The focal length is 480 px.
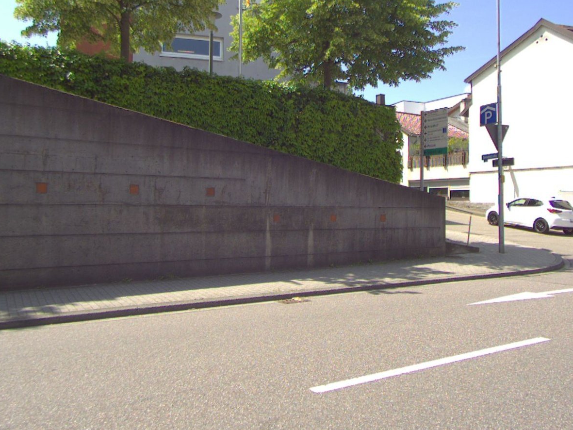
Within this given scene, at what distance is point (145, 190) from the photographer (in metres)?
8.40

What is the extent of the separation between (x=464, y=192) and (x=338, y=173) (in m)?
25.9

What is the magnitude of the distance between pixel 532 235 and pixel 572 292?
1110 cm

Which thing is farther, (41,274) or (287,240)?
(287,240)

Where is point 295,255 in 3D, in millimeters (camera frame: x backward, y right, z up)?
(-10285, 181, -820)

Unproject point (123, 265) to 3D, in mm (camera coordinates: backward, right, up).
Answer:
(-8192, -2836, -836)

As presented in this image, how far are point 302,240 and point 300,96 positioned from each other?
14.2 feet

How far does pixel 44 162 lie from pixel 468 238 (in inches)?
529

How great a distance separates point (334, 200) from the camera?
10820 millimetres

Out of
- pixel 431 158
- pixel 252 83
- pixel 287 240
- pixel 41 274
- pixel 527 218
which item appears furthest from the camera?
pixel 431 158

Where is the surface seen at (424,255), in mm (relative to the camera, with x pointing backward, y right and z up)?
(-11848, 3318, -928)

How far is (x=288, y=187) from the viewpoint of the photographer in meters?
10.1

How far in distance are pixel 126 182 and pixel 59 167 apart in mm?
1125

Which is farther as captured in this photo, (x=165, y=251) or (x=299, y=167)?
(x=299, y=167)

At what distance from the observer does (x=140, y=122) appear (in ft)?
27.1

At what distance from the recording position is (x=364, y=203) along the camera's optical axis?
11.3 meters

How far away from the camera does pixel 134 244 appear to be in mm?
8286

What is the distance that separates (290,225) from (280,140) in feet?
11.0

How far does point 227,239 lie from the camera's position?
9.35m

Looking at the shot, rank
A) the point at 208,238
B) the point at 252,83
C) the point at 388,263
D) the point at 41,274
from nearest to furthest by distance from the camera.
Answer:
the point at 41,274 < the point at 208,238 < the point at 388,263 < the point at 252,83

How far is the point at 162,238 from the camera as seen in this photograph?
28.3 feet

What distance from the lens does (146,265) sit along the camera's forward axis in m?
8.44

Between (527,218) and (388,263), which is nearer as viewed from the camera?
(388,263)
